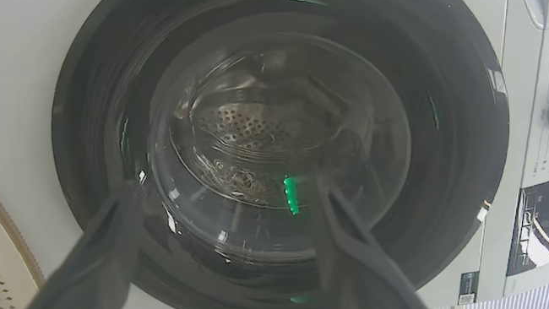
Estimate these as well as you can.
I'd like the distance from the camera to the spot at column 323, row 91.
A) 84.7 centimeters
B) 47.9 centimeters
B) 47.9 centimeters
Looking at this photo, is the spot at column 60, row 89 farther from the camera than the spot at column 370, row 171?
A) No
B) Yes
A) No
Taking 40 centimeters as the threshold, is the spot at column 538, row 164 beyond it from the camera?
A) No
B) Yes
B) Yes
Does the camera see the spot at column 206, row 253 at a greater distance than the spot at column 525, row 65?
A) Yes
B) No
A) Yes
Distance of the spot at column 189, row 121 from camera < 40 centimeters?
A) No
B) Yes
A) No
So how far is the spot at column 370, row 171 from the spot at column 525, row 65?
A) 47.5 centimeters
B) 30.2 centimeters
C) 19.2 centimeters
D) 74.7 centimeters
C) 19.2 centimeters
